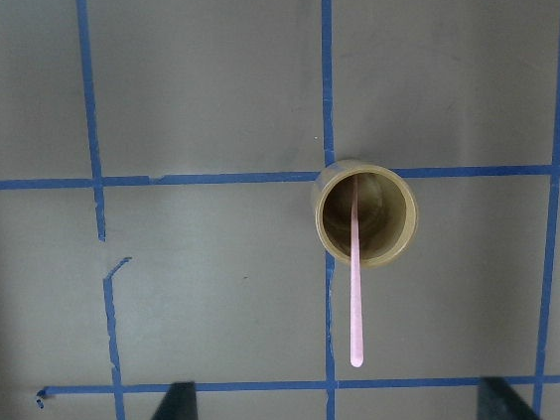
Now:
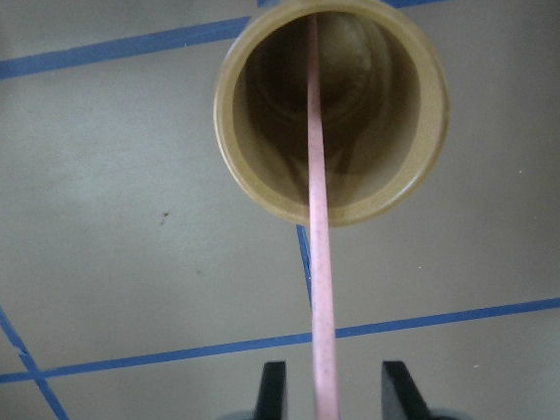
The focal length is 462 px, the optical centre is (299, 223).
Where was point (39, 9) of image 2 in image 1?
[209, 152]
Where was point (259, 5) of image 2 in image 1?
[326, 166]
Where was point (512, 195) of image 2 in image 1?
[463, 295]
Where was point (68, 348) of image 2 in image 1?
[149, 369]
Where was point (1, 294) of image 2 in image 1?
[119, 319]
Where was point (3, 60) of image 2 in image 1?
[180, 174]
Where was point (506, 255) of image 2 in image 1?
[460, 338]
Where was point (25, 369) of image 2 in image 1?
[111, 383]
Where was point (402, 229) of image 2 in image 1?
[393, 309]
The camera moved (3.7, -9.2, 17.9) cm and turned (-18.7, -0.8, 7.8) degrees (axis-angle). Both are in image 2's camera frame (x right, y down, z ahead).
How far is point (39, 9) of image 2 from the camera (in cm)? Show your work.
In image 1: (209, 152)
Lens distortion: small
Without the rotation = (209, 152) rotated by (18.7, 0.8, -7.8) degrees = (186, -1)
Parallax in x = 186 - 39 = 147 px
Pixels from centre = 186 - 299 = -113 px
Depth = (focal length × move right - pixels from centre × move ahead) / parallax = (462 × 3.7 - (-113) × 17.9) / 147 = (1709.4 - (-2022.7)) / 147 = 3732.1 / 147 = 25.4 cm
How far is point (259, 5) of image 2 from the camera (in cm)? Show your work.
In image 1: (326, 166)
Lens distortion: small
Without the rotation = (326, 166) rotated by (18.7, 0.8, -7.8) degrees = (316, -3)
Parallax in x = 316 - 259 = 57 px
Pixels from centre = 316 - 299 = 17 px
Depth = (focal length × move right - pixels from centre × move ahead) / parallax = (462 × 3.7 - 17 × 17.9) / 57 = (1709.4 - 304.3) / 57 = 1405.1 / 57 = 24.7 cm
